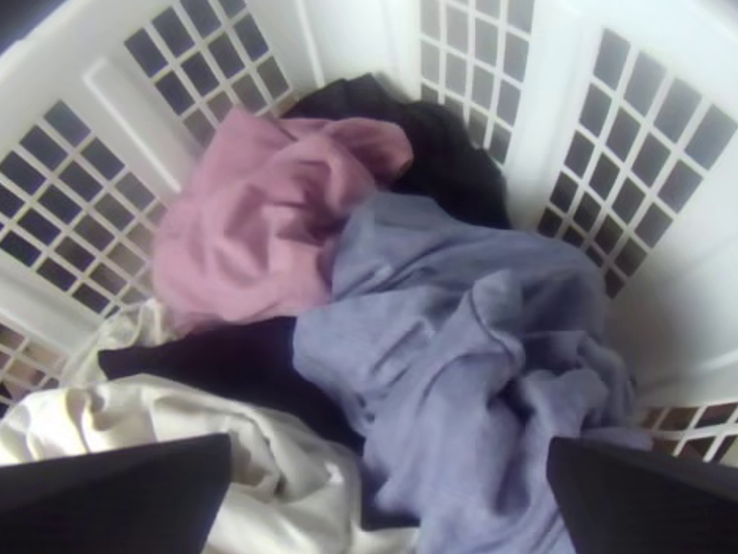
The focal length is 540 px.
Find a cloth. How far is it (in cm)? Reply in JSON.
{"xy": [453, 350], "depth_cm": 19.8}
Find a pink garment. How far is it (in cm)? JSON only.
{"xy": [285, 173], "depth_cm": 30.2}
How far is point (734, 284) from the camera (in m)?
0.24
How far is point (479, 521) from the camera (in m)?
0.19
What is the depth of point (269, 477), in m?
0.23
